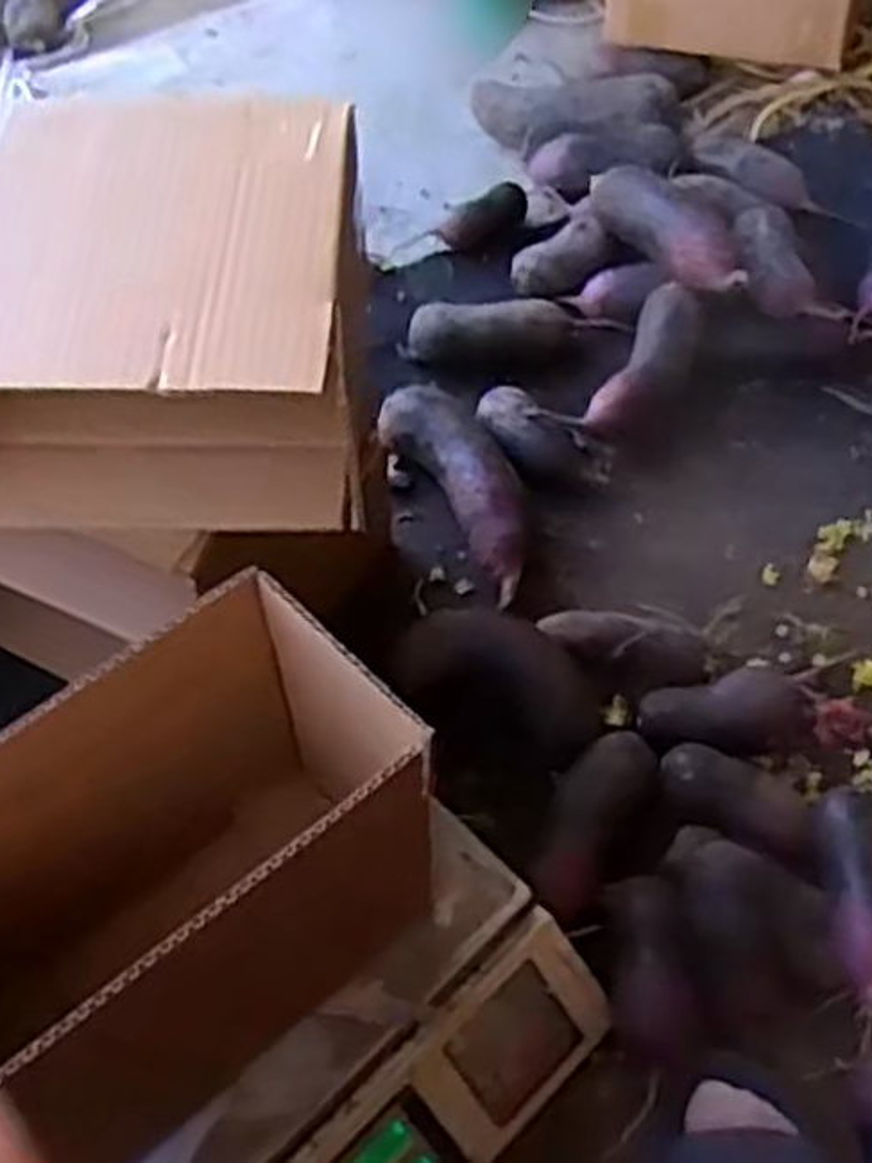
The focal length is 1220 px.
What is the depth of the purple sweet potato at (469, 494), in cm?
102.9
